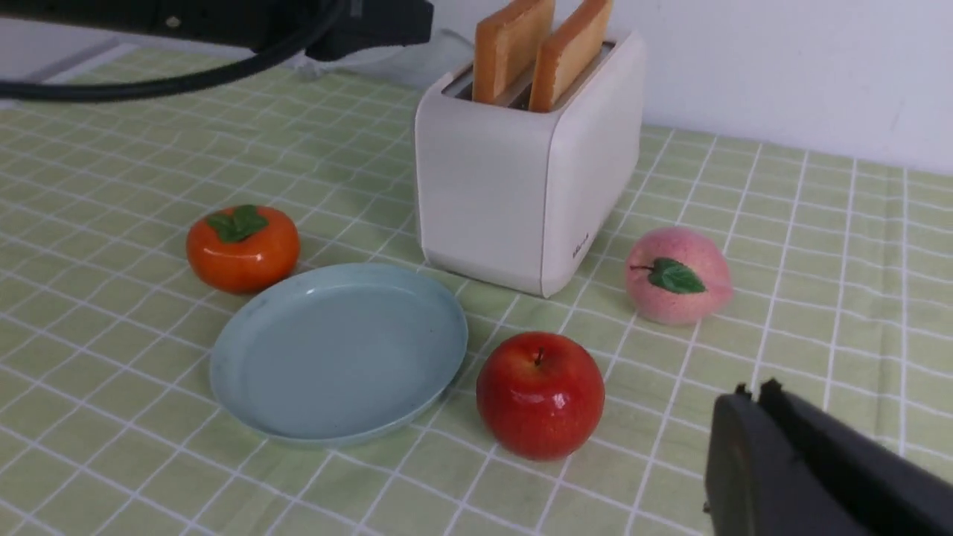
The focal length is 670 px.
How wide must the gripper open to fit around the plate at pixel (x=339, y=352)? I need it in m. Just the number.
0.188

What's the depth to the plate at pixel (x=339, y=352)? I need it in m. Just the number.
0.518

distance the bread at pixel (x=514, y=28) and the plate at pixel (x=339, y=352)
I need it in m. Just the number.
0.270

